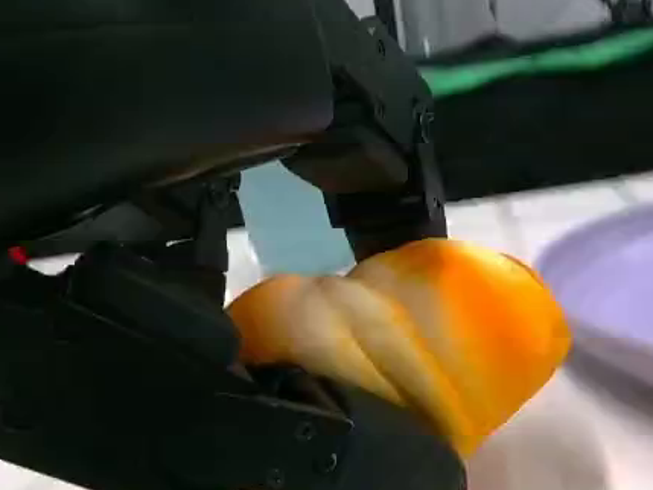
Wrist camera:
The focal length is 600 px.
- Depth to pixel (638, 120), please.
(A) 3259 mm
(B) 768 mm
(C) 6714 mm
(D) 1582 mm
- (B)
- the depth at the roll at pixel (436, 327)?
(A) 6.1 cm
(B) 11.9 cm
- (B)
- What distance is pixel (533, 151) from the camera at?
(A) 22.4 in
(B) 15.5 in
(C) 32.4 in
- (C)
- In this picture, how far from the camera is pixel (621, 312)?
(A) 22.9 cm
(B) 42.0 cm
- (A)
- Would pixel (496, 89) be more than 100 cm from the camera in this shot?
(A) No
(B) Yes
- (A)
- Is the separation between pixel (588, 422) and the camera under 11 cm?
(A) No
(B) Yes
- (A)
